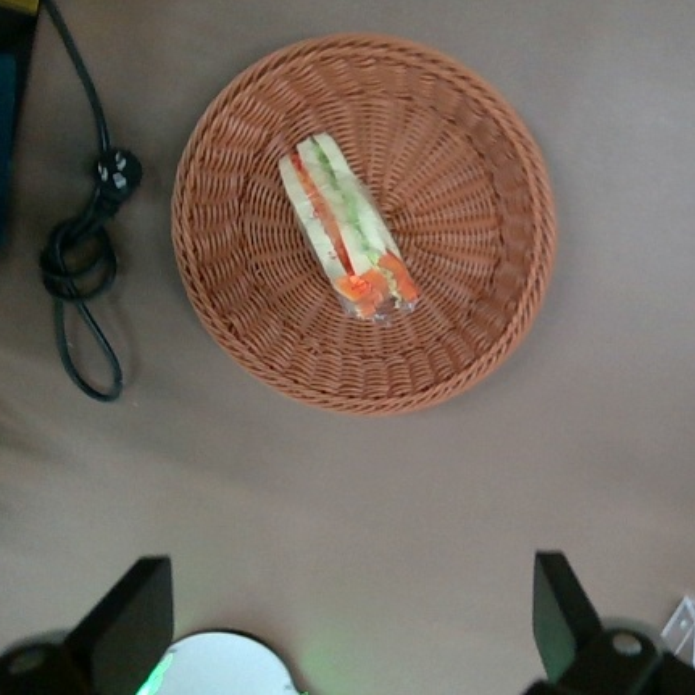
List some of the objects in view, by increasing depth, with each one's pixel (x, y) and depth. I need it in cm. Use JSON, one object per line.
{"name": "wrapped sandwich", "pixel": [337, 215], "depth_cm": 43.4}
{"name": "brown wicker basket", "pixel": [455, 173], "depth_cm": 50.6}

